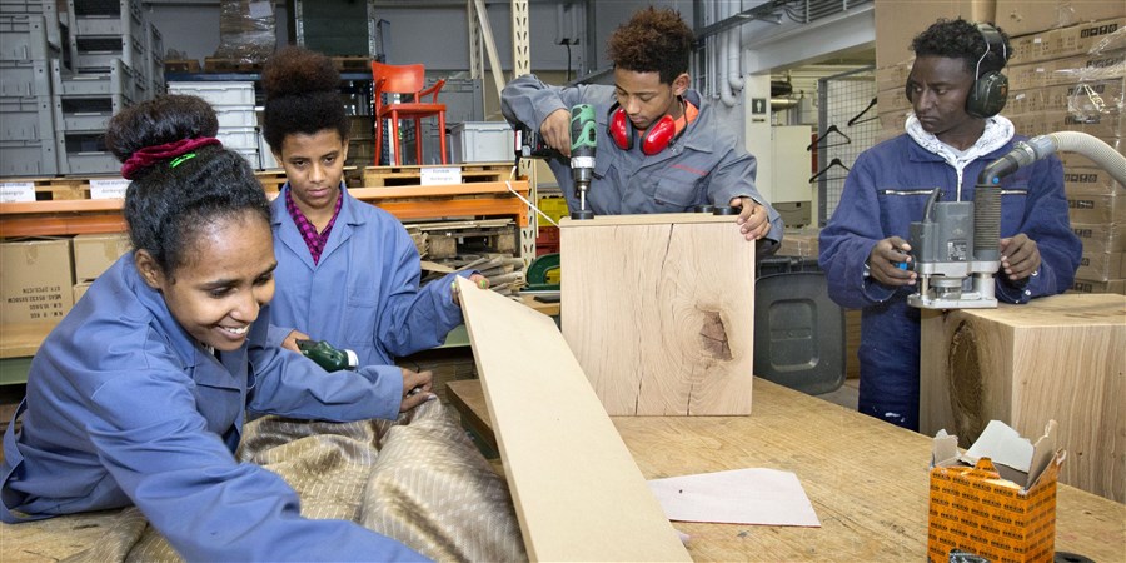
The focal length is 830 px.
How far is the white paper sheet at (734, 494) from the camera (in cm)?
120.1
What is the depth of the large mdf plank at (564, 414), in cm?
100.0
